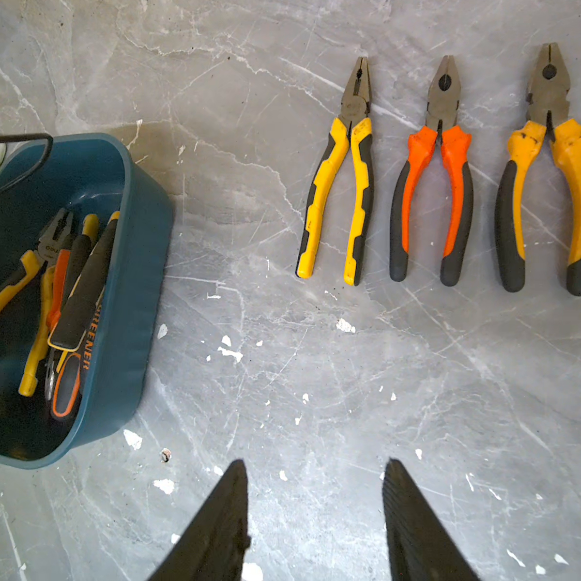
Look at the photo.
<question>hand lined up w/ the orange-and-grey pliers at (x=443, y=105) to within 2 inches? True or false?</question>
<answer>False</answer>
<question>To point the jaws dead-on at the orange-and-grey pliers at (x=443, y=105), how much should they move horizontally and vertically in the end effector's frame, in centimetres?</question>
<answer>9.8 centimetres right, 9.5 centimetres up</answer>
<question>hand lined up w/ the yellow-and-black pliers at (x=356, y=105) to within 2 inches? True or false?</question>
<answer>False</answer>
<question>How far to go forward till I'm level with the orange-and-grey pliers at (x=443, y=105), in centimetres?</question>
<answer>21.5 centimetres</answer>
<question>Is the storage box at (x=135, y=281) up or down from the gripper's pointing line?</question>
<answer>Down</answer>
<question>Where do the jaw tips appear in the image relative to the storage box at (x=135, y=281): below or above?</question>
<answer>Below</answer>
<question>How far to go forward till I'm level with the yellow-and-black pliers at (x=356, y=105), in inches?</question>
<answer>9.4 inches</answer>
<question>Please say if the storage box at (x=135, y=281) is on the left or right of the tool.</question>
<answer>Left</answer>
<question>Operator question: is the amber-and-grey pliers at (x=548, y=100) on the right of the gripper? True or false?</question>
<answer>True</answer>
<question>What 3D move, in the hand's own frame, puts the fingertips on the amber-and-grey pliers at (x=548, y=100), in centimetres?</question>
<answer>16.2 centimetres right, 9.8 centimetres up, 19.4 centimetres forward</answer>
